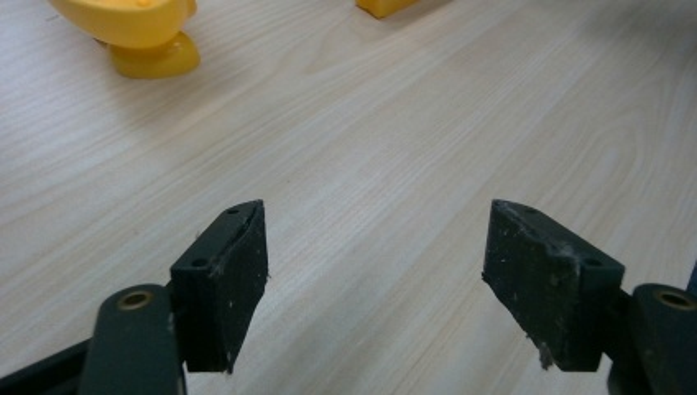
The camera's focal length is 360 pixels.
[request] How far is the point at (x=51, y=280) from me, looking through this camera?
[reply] 14.2 centimeters
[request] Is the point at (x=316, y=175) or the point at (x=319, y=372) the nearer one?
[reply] the point at (x=319, y=372)
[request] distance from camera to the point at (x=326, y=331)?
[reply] 14.5 centimeters
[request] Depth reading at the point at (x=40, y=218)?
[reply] 15.6 centimeters
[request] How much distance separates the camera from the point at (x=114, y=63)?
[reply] 21.0 centimeters
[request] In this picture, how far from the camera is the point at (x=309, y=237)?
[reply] 17.0 centimeters
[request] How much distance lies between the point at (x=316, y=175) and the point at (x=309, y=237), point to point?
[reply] 3.9 centimeters
